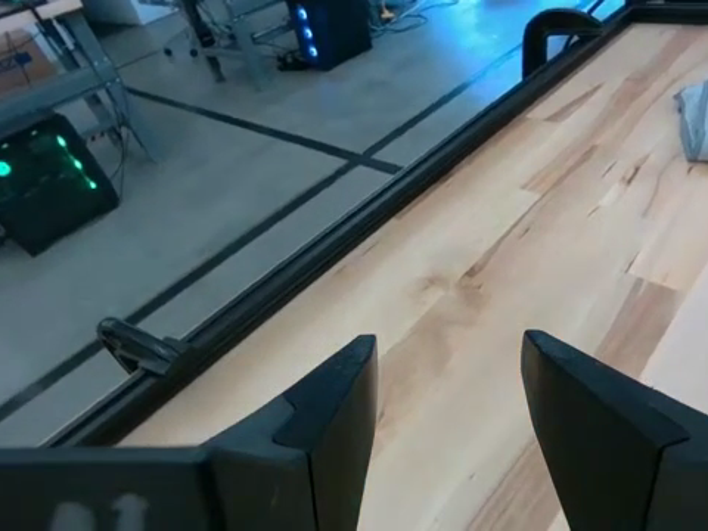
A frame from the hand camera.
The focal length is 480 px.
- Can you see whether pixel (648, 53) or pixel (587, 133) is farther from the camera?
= pixel (648, 53)
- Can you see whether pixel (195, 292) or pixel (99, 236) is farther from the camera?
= pixel (99, 236)
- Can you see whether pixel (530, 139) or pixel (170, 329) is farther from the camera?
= pixel (170, 329)
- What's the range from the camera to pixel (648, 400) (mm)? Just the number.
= 67
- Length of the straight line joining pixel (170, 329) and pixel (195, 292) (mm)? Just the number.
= 174
